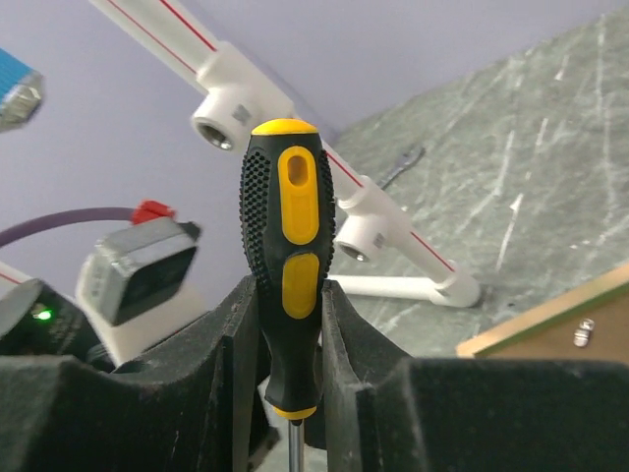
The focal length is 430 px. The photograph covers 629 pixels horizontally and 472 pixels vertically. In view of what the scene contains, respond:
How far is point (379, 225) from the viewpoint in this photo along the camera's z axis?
34.7cm

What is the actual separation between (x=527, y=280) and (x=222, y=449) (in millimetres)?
386

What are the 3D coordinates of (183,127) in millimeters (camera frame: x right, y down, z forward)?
(-249, -206, 800)

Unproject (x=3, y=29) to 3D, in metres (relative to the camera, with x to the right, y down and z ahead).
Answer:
(-0.486, -0.321, 0.649)

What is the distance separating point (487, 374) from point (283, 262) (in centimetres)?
10.1

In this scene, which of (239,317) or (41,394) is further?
(239,317)

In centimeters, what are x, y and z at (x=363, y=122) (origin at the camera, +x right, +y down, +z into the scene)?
(10.3, -24.3, 91.1)

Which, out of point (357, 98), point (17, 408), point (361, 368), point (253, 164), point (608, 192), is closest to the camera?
point (17, 408)

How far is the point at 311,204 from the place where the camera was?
0.423 feet

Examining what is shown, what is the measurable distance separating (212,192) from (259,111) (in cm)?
57.6

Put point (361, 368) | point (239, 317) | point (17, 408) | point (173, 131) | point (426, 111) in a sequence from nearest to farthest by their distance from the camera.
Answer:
point (17, 408), point (361, 368), point (239, 317), point (426, 111), point (173, 131)

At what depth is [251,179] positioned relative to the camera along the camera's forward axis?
0.131 meters

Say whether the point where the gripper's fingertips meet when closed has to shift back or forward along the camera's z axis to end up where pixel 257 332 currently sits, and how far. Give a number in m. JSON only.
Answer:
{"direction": "back", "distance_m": 0.021}

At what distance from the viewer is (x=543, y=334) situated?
34.6cm

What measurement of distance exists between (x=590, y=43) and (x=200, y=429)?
0.632 m

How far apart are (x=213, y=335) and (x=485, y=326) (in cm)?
37.1

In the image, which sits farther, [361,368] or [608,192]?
[608,192]

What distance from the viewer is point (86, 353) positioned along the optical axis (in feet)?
0.775

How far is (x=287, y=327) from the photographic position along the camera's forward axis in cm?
13.9

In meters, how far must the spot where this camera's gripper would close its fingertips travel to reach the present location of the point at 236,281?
0.705

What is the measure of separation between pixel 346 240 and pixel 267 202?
8.75 inches

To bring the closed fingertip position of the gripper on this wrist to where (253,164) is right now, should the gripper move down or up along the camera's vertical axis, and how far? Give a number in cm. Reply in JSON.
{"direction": "up", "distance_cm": 4.0}

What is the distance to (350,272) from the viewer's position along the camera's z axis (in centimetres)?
62.6

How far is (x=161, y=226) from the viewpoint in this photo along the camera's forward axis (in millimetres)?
202

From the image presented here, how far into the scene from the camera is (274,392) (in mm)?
148

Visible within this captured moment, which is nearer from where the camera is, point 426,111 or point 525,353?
point 525,353

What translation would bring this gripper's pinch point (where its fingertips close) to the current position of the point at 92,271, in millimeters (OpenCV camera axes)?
(-95, -1, 47)
